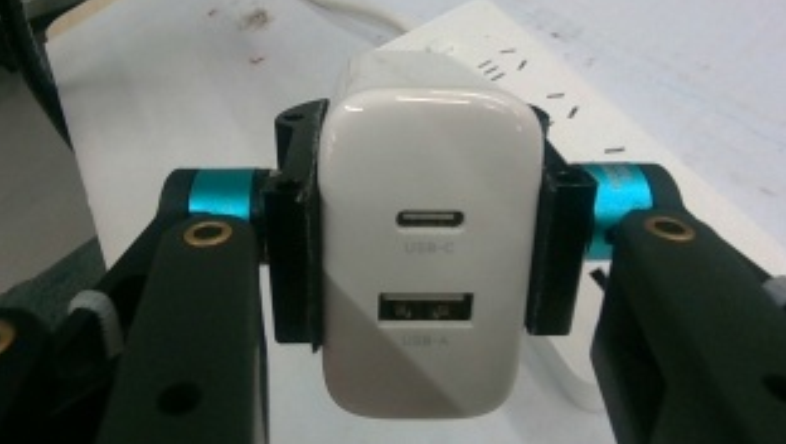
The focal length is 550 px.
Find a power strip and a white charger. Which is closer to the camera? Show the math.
Power strip: pixel (474, 34), depth: about 30.4 cm
White charger: pixel (432, 142), depth: about 8.5 cm
Comparison: 8.5 < 30.4
Answer: white charger
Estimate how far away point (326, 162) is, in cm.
8.7
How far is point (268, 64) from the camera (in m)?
0.395
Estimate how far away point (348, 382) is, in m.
0.097
